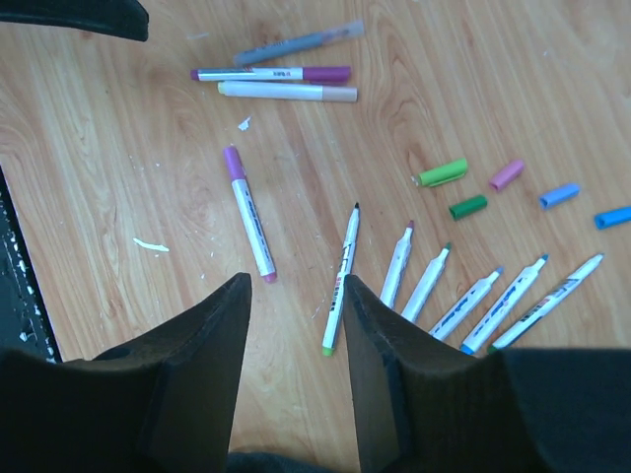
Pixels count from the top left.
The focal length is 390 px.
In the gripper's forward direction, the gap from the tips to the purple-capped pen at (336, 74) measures 241 millimetres.
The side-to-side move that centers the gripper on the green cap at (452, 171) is 126 millimetres right.
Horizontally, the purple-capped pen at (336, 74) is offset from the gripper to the right.
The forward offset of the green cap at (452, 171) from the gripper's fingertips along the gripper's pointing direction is 172 millimetres.
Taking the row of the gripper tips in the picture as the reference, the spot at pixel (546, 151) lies above it.
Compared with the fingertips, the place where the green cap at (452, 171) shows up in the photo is higher.
